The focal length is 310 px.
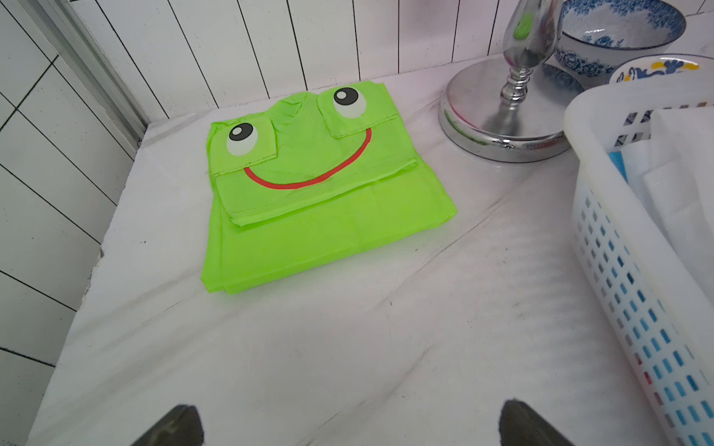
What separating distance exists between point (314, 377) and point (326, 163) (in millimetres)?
186

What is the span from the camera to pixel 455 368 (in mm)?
219

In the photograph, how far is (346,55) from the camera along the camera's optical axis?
41.7cm

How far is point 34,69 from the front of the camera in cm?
32.7

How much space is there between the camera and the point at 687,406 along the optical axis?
162 millimetres

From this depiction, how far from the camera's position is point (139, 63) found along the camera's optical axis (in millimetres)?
375

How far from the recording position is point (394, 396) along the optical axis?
211 millimetres

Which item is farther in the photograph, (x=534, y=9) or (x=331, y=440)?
(x=534, y=9)

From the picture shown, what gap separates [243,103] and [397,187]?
274mm

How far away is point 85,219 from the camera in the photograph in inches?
13.86

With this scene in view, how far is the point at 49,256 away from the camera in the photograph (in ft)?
1.002

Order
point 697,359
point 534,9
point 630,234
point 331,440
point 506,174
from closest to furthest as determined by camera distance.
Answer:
1. point 697,359
2. point 630,234
3. point 331,440
4. point 534,9
5. point 506,174

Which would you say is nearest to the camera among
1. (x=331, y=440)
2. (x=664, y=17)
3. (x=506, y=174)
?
(x=331, y=440)

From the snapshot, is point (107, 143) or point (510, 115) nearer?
point (510, 115)

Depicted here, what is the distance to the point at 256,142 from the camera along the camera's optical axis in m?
0.346

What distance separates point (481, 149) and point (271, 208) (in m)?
0.214

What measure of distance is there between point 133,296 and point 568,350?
1.145ft

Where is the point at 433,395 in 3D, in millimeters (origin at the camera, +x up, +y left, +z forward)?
(-108, -51, 211)

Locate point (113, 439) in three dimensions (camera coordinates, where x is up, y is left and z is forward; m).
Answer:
(-0.143, 0.172, 0.205)

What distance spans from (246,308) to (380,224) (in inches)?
5.16

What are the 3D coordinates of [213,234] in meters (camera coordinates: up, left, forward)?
(-0.011, 0.131, 0.278)

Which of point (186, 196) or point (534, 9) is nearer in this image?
point (534, 9)

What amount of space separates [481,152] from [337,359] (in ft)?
0.774
